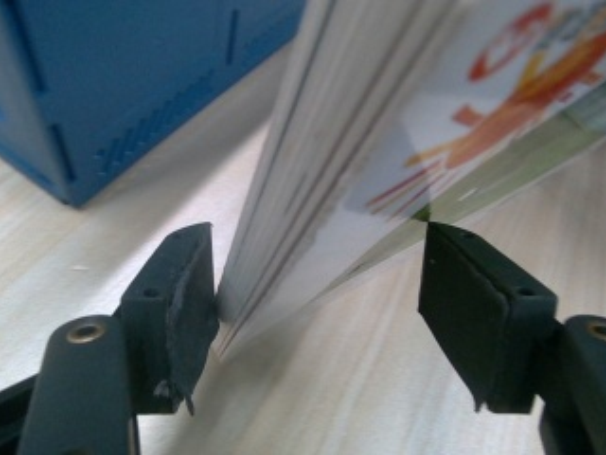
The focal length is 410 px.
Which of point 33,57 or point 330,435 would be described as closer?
point 33,57

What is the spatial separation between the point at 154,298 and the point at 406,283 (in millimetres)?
116

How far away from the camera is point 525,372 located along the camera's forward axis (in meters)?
0.070

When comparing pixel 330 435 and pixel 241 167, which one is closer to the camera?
pixel 330 435

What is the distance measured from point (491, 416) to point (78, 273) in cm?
14.6

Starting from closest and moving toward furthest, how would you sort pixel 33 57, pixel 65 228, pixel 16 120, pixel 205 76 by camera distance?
1. pixel 33 57
2. pixel 16 120
3. pixel 65 228
4. pixel 205 76

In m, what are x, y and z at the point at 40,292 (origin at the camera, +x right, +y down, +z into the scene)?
(-0.081, 0.020, 0.122)

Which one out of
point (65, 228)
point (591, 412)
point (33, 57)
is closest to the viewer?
point (591, 412)

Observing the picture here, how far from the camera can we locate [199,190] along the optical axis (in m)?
0.157

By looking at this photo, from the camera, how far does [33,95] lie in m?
0.095

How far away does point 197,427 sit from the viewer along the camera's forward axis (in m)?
0.116

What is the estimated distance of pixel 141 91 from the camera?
0.433 feet

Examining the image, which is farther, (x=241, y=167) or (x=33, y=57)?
(x=241, y=167)

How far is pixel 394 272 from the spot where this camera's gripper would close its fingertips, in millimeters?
59

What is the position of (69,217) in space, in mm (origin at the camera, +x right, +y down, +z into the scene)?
(-81, -4, 137)

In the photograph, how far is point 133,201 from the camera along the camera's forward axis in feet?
0.481

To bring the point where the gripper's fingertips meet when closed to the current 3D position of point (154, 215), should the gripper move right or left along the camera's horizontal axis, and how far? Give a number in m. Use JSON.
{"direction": "left", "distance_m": 0.057}

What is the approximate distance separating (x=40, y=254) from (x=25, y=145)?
1.38 inches

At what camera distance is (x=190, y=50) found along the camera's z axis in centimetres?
14.5

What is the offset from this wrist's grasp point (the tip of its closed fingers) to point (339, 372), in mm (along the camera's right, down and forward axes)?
(9, 40, 22)

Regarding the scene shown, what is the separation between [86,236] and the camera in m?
0.135

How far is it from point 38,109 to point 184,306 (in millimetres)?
68

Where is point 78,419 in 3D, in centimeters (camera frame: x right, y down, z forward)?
(-2.6, 2.2, 4.6)

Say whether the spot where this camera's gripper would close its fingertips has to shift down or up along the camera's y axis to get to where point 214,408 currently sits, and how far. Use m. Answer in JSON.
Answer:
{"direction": "down", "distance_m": 0.046}

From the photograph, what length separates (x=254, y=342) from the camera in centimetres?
13.2

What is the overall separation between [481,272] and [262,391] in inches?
3.13

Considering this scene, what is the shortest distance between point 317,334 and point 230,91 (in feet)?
0.382
